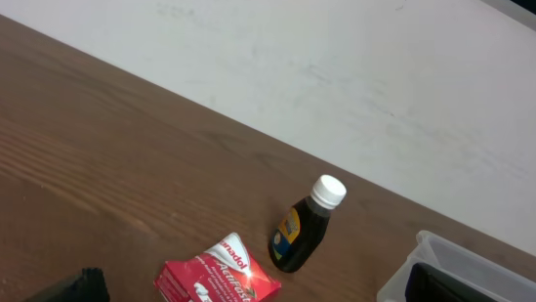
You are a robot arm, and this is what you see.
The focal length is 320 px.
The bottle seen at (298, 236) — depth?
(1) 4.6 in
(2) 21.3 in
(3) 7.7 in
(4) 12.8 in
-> (4)
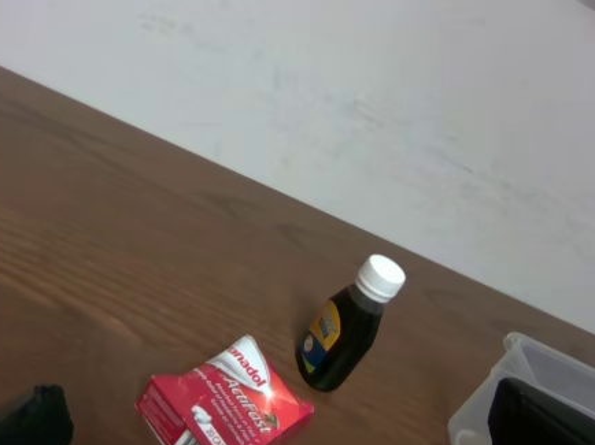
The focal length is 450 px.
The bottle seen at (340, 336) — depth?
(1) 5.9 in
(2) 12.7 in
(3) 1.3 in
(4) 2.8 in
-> (2)
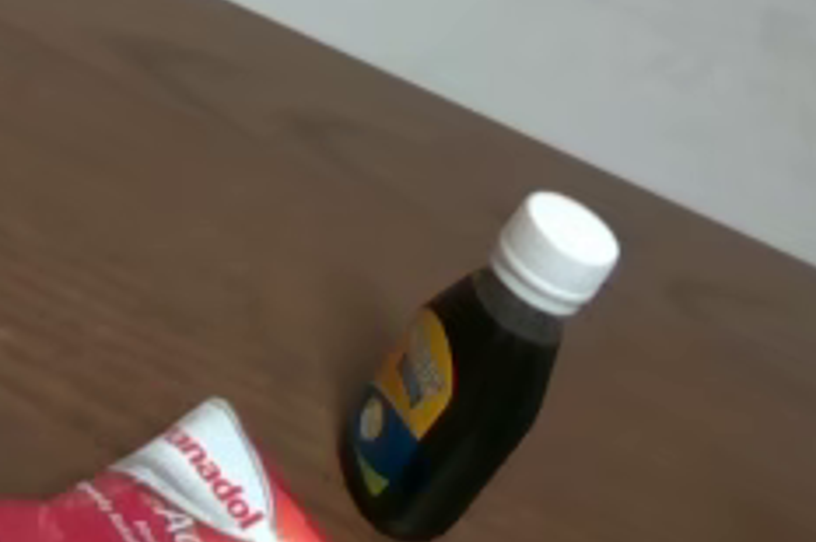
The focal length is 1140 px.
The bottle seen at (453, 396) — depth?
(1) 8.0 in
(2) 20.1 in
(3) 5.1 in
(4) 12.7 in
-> (4)
